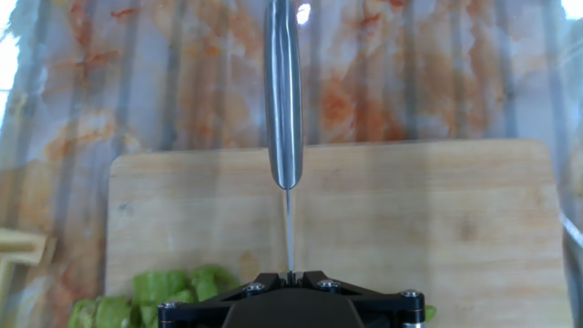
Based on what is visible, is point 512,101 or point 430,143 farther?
point 512,101

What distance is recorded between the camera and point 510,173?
12.38 inches

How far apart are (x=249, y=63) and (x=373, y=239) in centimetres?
18.0

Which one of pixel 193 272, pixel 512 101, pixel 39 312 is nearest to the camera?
pixel 193 272

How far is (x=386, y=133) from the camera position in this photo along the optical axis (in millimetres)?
339

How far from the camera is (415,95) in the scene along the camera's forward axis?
346 mm

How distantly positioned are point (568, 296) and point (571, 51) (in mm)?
203

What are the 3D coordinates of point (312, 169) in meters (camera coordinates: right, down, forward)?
(0.014, 0.000, 0.319)

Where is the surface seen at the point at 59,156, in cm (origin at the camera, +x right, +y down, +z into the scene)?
(-19.5, -1.1, 34.2)

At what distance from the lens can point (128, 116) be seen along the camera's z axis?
1.141ft

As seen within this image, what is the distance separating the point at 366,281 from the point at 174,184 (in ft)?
0.533

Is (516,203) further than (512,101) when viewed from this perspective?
No

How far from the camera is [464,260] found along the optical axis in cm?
30.2

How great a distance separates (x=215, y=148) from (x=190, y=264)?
95 millimetres

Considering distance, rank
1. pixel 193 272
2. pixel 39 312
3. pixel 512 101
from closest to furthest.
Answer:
pixel 193 272 → pixel 39 312 → pixel 512 101

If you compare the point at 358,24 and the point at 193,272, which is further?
the point at 358,24

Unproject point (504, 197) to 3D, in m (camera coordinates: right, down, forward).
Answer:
(0.157, 0.021, 0.311)

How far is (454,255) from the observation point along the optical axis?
0.303 meters

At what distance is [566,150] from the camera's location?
0.334m

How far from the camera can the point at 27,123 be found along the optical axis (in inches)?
13.72

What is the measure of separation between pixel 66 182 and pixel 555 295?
1.260ft

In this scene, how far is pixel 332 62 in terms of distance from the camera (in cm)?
35.3

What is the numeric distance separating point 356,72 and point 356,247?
14.8cm
